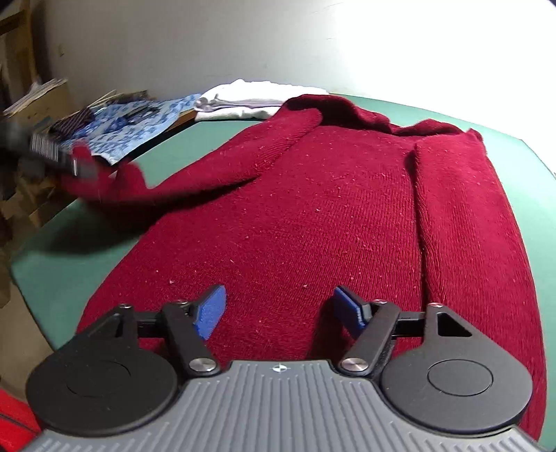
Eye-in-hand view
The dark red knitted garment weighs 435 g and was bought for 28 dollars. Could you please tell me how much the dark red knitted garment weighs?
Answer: 435 g
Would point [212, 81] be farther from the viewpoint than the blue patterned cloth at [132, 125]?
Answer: Yes.
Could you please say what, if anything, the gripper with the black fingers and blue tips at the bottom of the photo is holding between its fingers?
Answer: Nothing
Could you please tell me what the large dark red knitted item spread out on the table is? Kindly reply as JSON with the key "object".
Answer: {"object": "sweater"}
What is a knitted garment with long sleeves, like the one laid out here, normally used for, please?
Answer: Keeping the wearer warm
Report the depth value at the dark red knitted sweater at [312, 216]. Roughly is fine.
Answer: It's 21 cm away.
